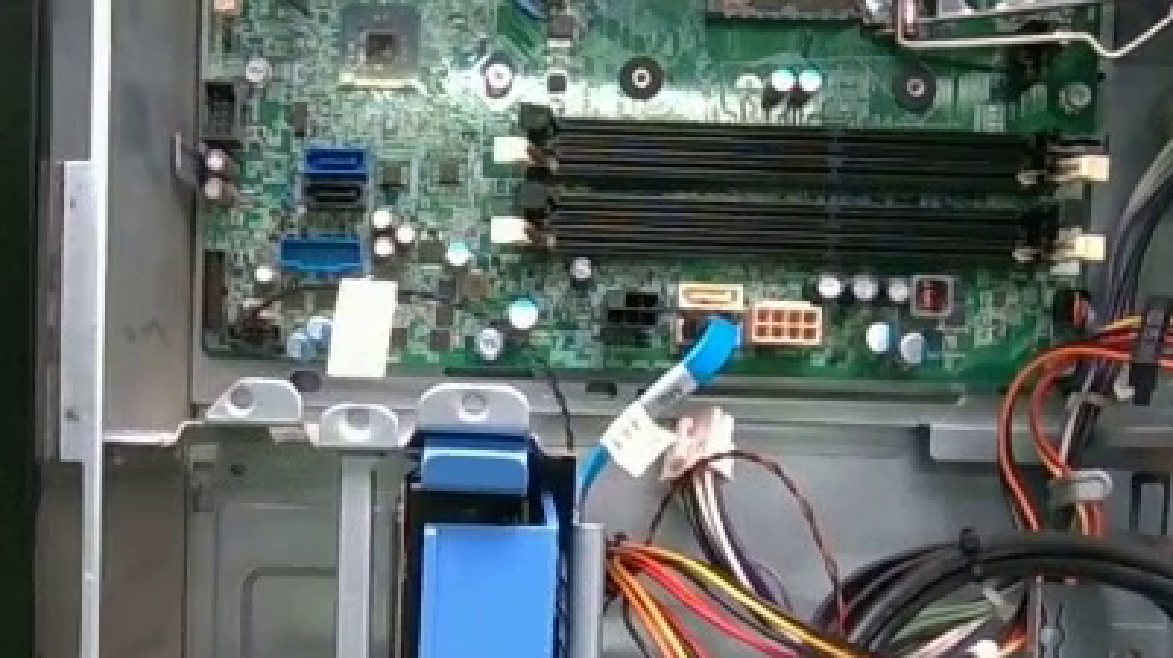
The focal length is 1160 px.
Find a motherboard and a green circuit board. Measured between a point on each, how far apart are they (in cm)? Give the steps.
Motherboard: pixel (557, 62), depth ≈ 32.0 cm
Green circuit board: pixel (364, 39), depth ≈ 32.0 cm
Difference in the image plane ≈ 5.4 cm
Depth difference = 32.0 - 32.0 = 0.0 cm
Distance = √(difference in the image plane² + depth difference²) = √(5.4² + 0.0²) = 5.4 cm
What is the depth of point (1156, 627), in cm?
28.0
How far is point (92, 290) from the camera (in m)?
0.173
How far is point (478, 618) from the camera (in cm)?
18.3
